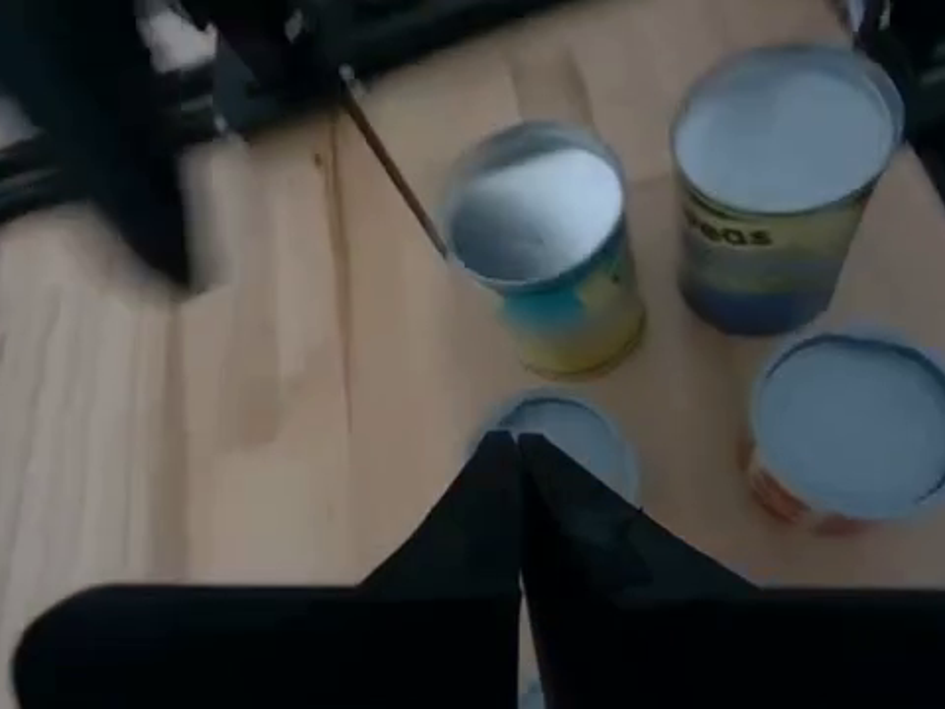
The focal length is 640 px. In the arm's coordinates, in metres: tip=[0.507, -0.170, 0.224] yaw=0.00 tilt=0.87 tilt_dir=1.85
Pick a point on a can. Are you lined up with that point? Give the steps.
Can: pixel (786, 134)
Spot straight below the gripper: (639, 606)
Gap right in the picture ≈ 0.075 m
Gap up in the picture ≈ 0.124 m
Picture right, in the arm's axes = (cos(yaw), sin(yaw)) = (cos(0.00), sin(0.00)) = (1.000, 0.000)
Picture up, in the arm's axes = (-sin(yaw), cos(yaw)) = (0.000, 1.000)
Move = gap right × picture right + gap up × picture up = 0.075 × (1.000, 0.000) + 0.124 × (0.000, 1.000) = (0.075, 0.124) m
Goal = tip + move = (0.507, -0.170) + (0.075, 0.124) = (0.582, -0.046) m
Distance to move = √(0.075² + 0.124²) = 0.145 m
Lined up (within 0.02 m)? 0.145 ≥ 0.02, so no
